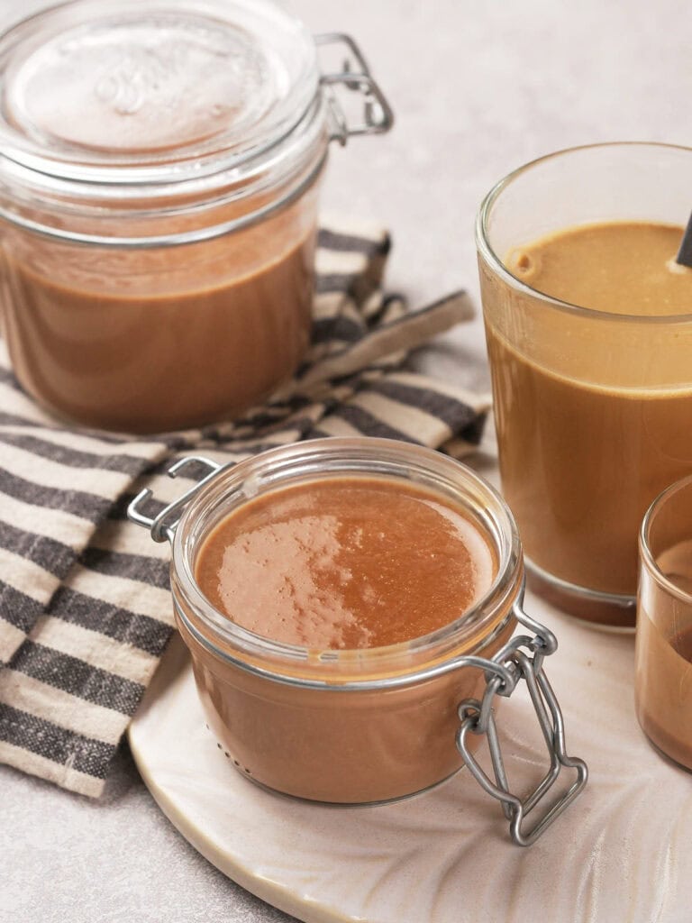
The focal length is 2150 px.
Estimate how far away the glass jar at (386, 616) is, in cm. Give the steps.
Edges: (128, 507), (580, 790)
Actual size ≈ 13.0 cm
Size in pixels = √((580 - 128)² + (790 - 507)²) = 533 px
Depth = focal length × actual size / size in pixels = 2150 × 13.0 / 533 = 52.4 cm
